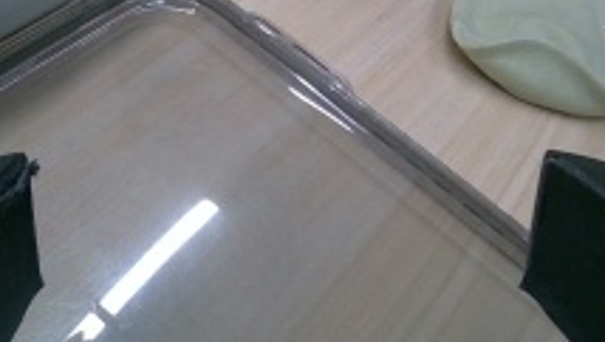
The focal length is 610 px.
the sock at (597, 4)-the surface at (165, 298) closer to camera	The surface at (165, 298).
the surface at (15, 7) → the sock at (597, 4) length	8.4 in.
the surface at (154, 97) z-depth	6.8 in.
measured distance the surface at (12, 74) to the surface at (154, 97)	1.6 in.
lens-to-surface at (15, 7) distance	6.2 in.
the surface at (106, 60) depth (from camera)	6.8 in.
